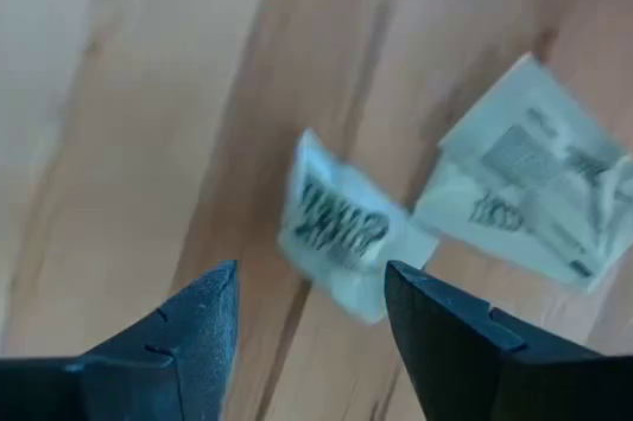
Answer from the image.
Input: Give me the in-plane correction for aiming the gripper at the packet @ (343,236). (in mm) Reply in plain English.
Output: The offset is 9 millimeters to the right and 6 millimeters up.
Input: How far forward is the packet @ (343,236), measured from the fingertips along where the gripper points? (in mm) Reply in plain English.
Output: 14 millimeters or so.
